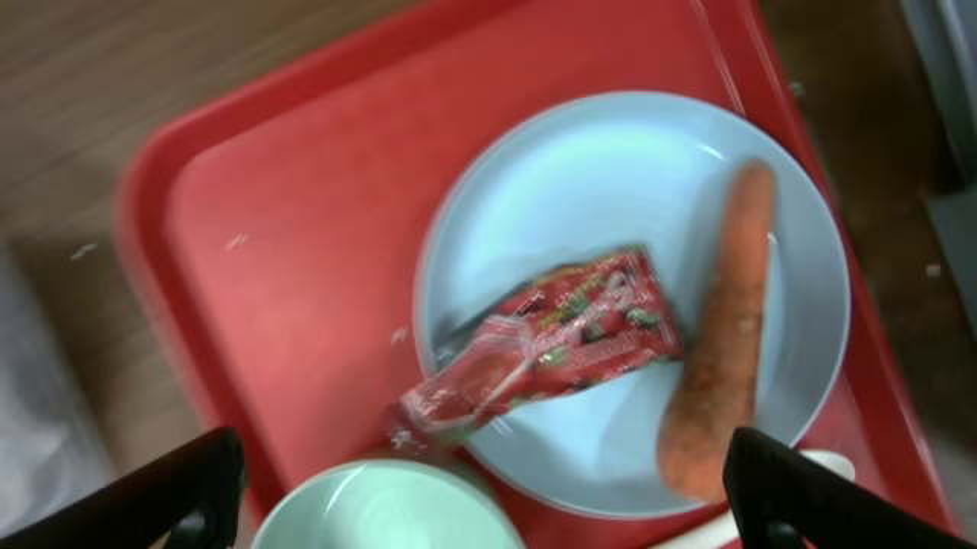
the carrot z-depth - 20.3 centimeters
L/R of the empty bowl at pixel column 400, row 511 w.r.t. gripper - left
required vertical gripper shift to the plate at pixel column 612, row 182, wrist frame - 1.1 centimeters up
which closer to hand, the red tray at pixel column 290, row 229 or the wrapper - the wrapper
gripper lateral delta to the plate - 5.7 centimeters right
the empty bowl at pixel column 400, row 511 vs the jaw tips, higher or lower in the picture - lower
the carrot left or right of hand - right
